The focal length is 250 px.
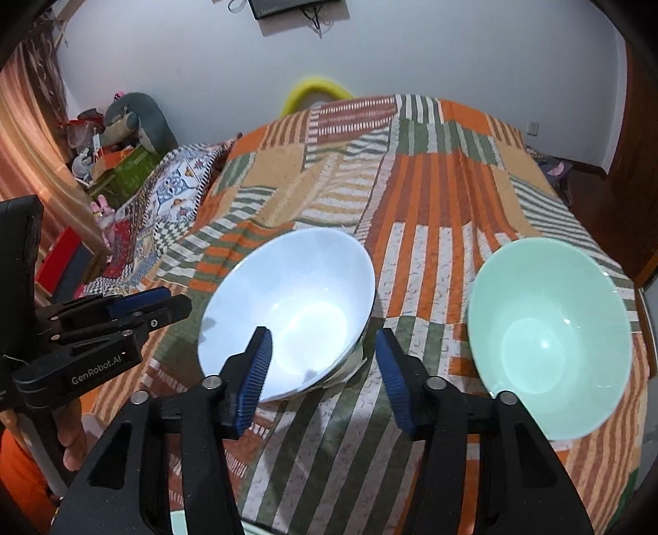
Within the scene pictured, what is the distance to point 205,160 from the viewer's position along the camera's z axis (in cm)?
56.8

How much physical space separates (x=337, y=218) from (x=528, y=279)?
21.5 cm

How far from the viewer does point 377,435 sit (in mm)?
135

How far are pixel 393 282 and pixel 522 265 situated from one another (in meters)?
0.11

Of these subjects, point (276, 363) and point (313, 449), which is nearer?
point (313, 449)

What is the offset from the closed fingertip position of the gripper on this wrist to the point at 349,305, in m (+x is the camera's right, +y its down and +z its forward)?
(0.020, -0.013, 0.061)

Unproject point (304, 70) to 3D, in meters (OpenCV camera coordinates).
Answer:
(-0.086, -0.980, 0.942)

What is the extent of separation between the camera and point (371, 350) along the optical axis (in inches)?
6.62

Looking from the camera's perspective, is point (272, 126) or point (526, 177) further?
point (272, 126)

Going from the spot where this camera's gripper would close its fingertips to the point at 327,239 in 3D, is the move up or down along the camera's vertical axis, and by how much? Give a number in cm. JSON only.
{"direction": "up", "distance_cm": 6.3}

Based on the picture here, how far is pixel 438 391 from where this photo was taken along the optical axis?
70mm

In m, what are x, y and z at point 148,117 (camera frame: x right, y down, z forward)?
(-0.979, -0.882, 0.982)

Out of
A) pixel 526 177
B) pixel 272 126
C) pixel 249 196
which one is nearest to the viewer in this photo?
pixel 526 177

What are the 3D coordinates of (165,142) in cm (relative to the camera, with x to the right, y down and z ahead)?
(-91.3, -76.5, 112.9)

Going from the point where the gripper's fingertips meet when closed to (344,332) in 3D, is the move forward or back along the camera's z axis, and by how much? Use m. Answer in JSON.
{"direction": "forward", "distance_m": 0.058}

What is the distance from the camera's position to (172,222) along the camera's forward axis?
1.700 feet

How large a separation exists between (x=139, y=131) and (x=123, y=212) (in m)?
0.81

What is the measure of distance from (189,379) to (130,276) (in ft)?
1.62

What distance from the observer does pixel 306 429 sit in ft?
0.47

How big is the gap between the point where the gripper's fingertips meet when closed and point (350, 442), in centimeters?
7.1

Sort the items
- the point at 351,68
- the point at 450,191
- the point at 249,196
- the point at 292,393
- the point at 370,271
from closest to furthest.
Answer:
the point at 292,393 → the point at 370,271 → the point at 450,191 → the point at 249,196 → the point at 351,68

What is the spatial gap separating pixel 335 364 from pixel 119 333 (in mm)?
119

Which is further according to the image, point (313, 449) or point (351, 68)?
point (351, 68)

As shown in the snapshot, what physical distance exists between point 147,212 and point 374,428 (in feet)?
2.33

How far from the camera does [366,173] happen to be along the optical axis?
344 millimetres

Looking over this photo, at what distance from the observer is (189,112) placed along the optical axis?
111.0 centimetres

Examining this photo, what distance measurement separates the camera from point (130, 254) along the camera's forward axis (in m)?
0.61
